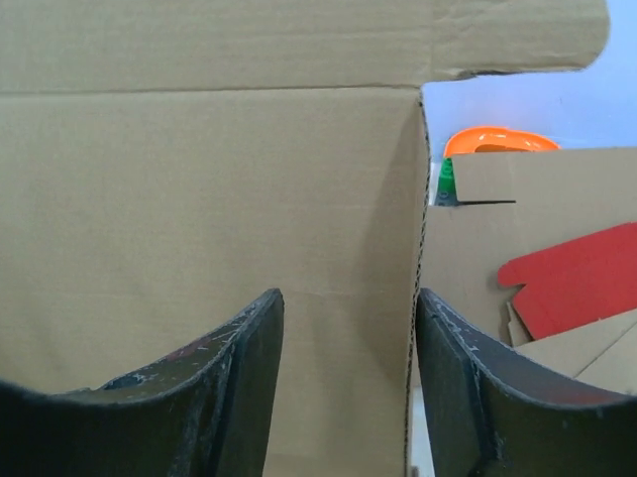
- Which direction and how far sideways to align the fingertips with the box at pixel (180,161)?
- left 6.6 cm
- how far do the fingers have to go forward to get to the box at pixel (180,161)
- 5.2 cm
